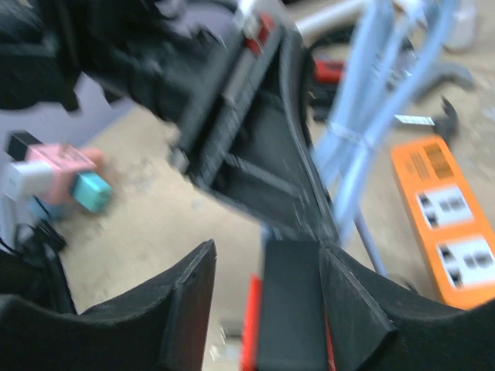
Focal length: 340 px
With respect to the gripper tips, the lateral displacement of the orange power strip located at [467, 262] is 14 centimetres to the right.
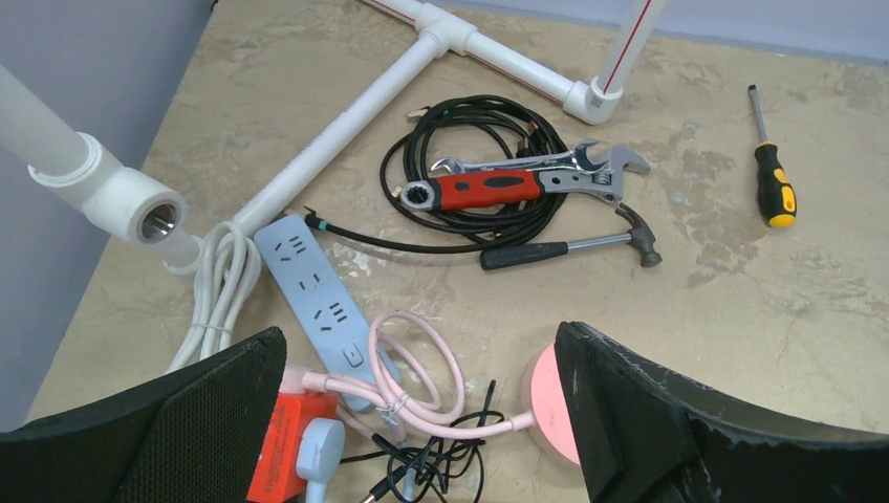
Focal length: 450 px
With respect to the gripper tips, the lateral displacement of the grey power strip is 9 centimetres to the left.
